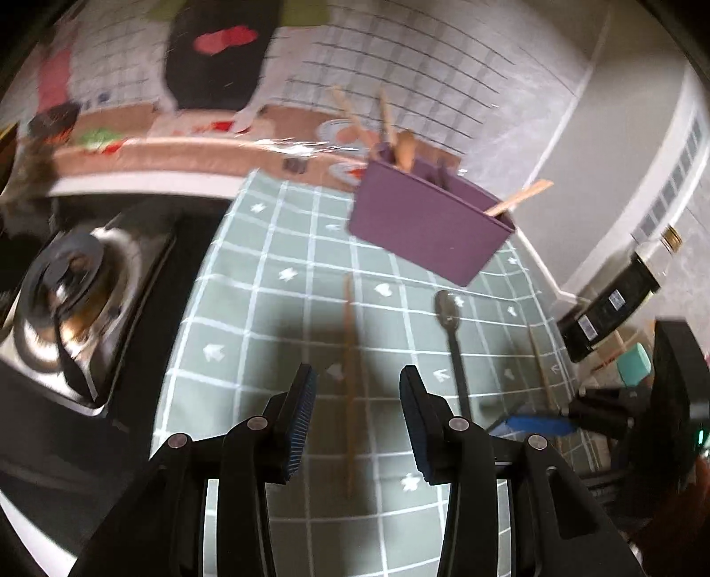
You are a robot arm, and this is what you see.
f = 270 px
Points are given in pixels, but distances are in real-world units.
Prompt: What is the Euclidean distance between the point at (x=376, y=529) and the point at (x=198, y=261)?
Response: Around 27.4 centimetres.

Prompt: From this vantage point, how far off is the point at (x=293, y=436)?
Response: The point at (x=293, y=436) sits about 7.5 centimetres away.

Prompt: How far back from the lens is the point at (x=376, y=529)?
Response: Approximately 13.8 centimetres.

